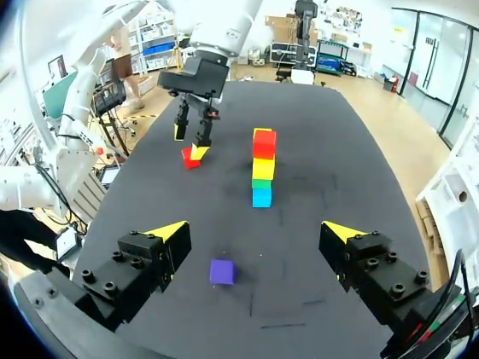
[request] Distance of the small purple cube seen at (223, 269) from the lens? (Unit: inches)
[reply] 7.8
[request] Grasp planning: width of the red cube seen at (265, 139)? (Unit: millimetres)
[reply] 30
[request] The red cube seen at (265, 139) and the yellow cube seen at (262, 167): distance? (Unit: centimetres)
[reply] 4.2
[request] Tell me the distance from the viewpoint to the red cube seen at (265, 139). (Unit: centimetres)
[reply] 24.4
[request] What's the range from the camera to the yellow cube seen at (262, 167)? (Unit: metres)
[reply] 0.259
